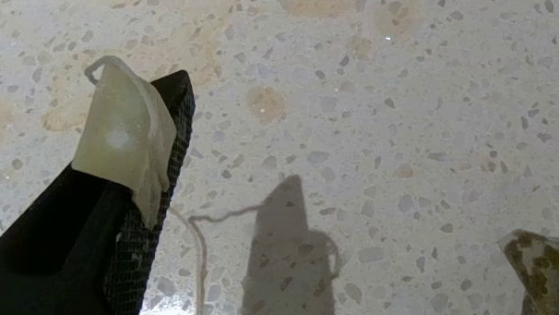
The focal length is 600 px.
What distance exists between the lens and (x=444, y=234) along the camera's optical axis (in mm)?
145

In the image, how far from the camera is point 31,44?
19.0cm

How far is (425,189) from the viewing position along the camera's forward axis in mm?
151

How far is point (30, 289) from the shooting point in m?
0.08

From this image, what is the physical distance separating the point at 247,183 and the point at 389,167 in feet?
0.12

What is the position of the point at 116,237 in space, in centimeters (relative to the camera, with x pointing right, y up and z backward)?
(-2.2, -1.1, -9.0)

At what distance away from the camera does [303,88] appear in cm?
16.9

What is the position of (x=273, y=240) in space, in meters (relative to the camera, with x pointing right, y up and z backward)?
(-0.001, -0.020, -0.152)

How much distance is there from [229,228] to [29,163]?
0.06m

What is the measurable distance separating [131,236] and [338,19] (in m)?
0.10

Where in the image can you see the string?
(196,282)

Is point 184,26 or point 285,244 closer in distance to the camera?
point 285,244

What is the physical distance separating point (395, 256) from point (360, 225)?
1.2 centimetres

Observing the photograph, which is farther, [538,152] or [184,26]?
[184,26]

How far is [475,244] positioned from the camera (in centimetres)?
14.3

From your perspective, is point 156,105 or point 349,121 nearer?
point 156,105

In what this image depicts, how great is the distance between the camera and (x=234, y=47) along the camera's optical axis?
178 mm

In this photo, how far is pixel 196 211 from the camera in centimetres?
15.9
